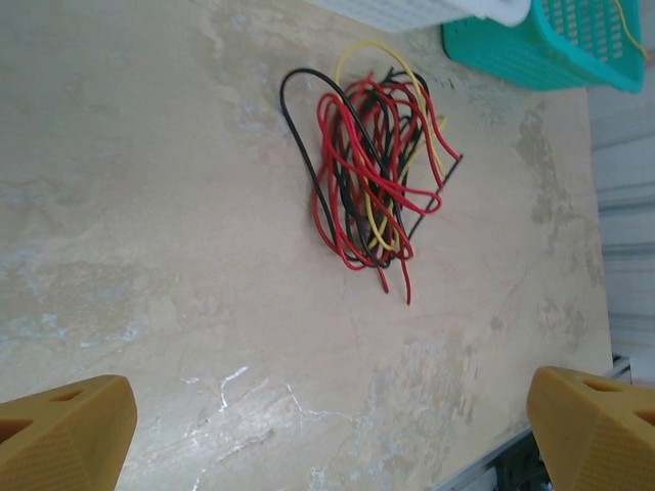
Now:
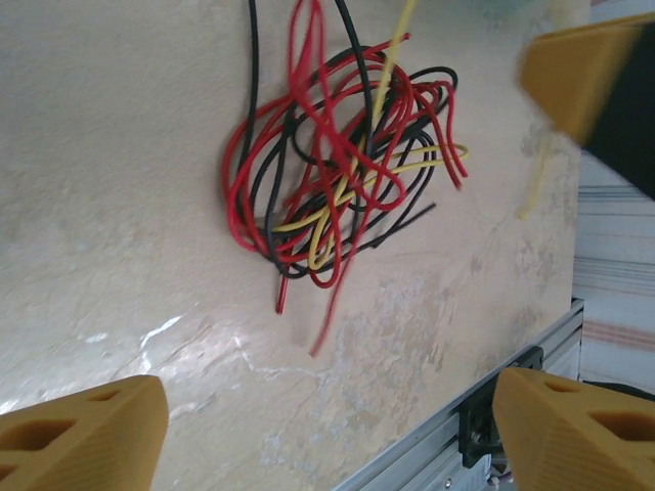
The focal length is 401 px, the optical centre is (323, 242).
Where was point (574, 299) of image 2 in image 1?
[617, 357]
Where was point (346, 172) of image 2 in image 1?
moved
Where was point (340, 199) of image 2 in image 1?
moved
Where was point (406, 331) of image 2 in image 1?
[433, 384]
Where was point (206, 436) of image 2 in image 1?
[266, 464]
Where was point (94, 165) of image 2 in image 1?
[194, 261]
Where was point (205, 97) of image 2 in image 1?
[263, 209]
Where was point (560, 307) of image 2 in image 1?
[599, 365]
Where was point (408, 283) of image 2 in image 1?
[431, 341]
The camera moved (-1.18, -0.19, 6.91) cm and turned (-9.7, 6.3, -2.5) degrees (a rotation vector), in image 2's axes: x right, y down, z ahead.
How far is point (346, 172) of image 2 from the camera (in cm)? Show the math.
Same point in image 1: it moved, so can't triangulate
Depth by eye ~ 21.7 cm
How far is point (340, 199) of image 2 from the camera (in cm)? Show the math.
Same point in image 1: it moved, so can't triangulate
Depth by eye ~ 22.1 cm
